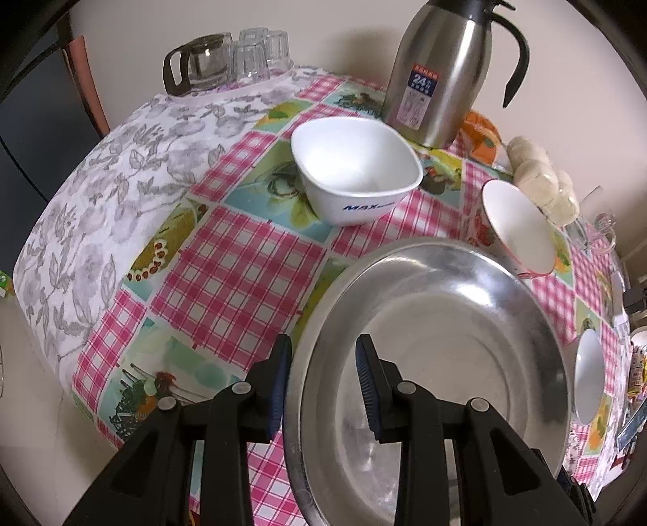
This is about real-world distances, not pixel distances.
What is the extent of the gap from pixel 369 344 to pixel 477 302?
11.9cm

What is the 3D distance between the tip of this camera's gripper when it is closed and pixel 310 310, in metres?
0.065

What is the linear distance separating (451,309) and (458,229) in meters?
0.120

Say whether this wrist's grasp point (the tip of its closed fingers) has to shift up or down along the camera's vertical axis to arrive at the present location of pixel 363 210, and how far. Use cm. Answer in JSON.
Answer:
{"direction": "up", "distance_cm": 8.9}

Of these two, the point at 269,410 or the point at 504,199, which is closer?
the point at 269,410

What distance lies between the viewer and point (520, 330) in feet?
0.515

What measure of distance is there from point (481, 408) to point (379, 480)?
0.295 ft

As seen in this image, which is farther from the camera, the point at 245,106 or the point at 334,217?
the point at 245,106

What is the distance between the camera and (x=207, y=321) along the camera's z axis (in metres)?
0.182

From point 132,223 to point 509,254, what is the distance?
372 mm

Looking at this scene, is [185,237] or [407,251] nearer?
[407,251]

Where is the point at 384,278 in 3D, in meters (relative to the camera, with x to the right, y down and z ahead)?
(0.038, 0.000, 0.150)

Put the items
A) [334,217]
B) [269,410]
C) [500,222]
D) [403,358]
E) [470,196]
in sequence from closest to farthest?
[269,410] → [403,358] → [334,217] → [500,222] → [470,196]

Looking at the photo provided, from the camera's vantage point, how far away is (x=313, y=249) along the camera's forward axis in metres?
0.215

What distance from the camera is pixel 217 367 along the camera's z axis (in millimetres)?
169

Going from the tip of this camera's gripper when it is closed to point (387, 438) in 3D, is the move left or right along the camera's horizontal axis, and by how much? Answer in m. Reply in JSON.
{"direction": "right", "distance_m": 0.022}

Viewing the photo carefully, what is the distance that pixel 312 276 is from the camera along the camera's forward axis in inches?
8.09

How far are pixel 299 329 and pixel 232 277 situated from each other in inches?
2.79

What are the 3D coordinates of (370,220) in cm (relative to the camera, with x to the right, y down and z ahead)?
(4.5, -5.4, 22.3)

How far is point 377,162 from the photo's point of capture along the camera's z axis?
235 mm

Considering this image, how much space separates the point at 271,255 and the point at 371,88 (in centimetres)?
39.2

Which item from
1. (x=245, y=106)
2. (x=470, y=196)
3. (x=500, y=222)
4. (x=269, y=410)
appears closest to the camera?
(x=269, y=410)

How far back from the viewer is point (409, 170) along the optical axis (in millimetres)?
198

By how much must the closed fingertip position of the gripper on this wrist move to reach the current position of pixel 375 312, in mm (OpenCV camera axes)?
(33, -14, 20)

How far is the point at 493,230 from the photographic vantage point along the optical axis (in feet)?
0.561

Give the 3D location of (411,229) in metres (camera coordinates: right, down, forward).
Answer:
(0.089, -0.049, 0.235)

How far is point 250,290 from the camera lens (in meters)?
0.196
